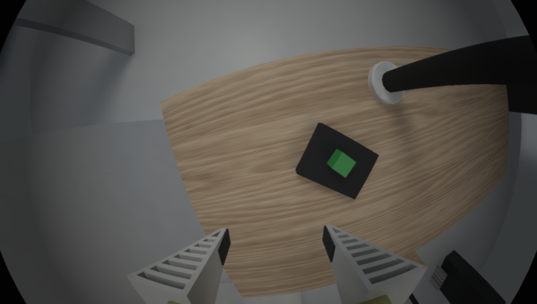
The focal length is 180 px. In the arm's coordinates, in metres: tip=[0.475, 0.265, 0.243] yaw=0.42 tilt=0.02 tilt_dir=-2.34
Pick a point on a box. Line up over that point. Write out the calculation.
Box: at (323, 152)
Spot straight below the gripper: (276, 158)
Error right in the image ≈ 0.085 m
Error up in the image ≈ 0.014 m
Image right, in the arm's axes = (cos(yaw), sin(yaw)) = (cos(0.42), sin(0.42)) = (0.913, 0.408)
Image up, in the arm's axes = (-sin(yaw), cos(yaw)) = (-0.408, 0.913)
Move = error right * image right + error up * image up = 0.085 * (0.913, 0.408) + 0.014 * (-0.408, 0.913) = (0.072, 0.047) m
Target = tip + move = (0.475, 0.265) + (0.072, 0.047) = (0.547, 0.312) m
Length of the move = sqrt(0.072^2 + 0.047^2) = 0.086 m
Lined up to begin with (within 0.02 m)? 0.086 >= 0.02, so no
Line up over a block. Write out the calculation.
Block: at (341, 163)
Spot straight below the gripper: (276, 158)
Error right in the image ≈ 0.108 m
Error up in the image ≈ 0.002 m
Image right, in the arm's axes = (cos(yaw), sin(yaw)) = (cos(0.42), sin(0.42)) = (0.913, 0.408)
Image up, in the arm's axes = (-sin(yaw), cos(yaw)) = (-0.408, 0.913)
Move = error right * image right + error up * image up = 0.108 * (0.913, 0.408) + 0.002 * (-0.408, 0.913) = (0.098, 0.046) m
Target = tip + move = (0.475, 0.265) + (0.098, 0.046) = (0.573, 0.311) m
Length of the move = sqrt(0.098^2 + 0.046^2) = 0.108 m
Lined up to begin with (within 0.02 m)? 0.108 >= 0.02, so no
